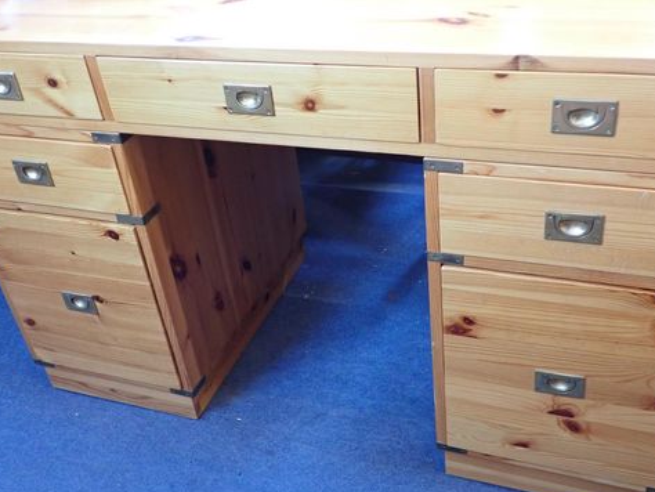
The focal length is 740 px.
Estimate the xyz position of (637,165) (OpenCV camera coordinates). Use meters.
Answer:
(0.35, -0.09, 0.83)

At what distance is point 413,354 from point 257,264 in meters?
0.38

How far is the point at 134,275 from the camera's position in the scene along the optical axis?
125cm

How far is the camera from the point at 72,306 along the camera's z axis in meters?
1.35

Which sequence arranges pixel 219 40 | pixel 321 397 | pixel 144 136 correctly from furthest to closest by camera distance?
pixel 321 397
pixel 144 136
pixel 219 40

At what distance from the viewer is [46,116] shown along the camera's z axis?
1123 millimetres

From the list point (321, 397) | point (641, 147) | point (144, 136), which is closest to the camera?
point (641, 147)

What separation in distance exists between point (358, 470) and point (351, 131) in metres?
0.63

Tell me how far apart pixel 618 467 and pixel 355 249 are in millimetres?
883

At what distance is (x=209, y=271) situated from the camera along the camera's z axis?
4.60ft

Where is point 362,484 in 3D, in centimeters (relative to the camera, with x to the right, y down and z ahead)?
(6, 41, 126)

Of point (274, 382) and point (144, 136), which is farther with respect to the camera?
point (274, 382)

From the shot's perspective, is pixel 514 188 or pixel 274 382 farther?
pixel 274 382

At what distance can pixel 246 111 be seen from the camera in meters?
0.99

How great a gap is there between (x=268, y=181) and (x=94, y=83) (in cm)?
57

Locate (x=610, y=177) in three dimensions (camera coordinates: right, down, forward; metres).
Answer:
(0.33, -0.08, 0.85)

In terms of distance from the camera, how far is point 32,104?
112cm

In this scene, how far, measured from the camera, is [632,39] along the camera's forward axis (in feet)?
2.66

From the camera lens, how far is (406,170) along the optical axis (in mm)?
2162

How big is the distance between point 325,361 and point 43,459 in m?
0.56

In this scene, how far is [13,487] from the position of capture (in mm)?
1325

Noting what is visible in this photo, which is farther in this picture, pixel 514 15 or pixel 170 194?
pixel 170 194

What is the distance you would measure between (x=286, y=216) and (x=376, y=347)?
38cm
